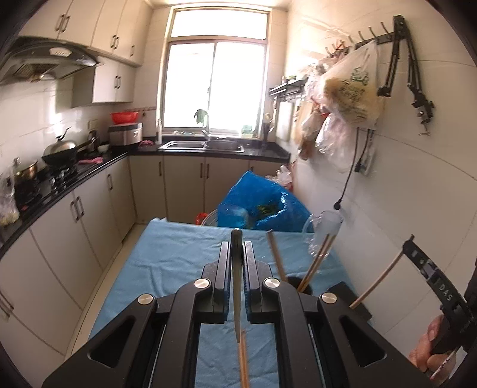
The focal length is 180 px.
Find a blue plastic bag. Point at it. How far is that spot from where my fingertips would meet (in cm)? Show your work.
Where the fingertips would meet: pixel (236, 247), depth ≈ 13.1 cm
Blue plastic bag: pixel (255, 197), depth ≈ 92.4 cm
Ahead = object depth - fingertip depth = 92.4 - 13.1 = 79.3 cm
Right of the fingertips ≈ 9.6 cm
Down from the fingertips ≈ -4.7 cm
Total distance = √(ahead² + right² + down²) = √(79.3² + 9.6² + (-4.7)²) = 80.0 cm
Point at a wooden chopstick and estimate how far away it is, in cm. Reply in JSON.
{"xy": [270, 236], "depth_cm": 35.8}
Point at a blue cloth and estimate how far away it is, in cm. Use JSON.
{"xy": [171, 253], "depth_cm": 52.6}
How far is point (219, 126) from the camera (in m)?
1.978
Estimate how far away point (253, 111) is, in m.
1.896
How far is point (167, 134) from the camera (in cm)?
189.2
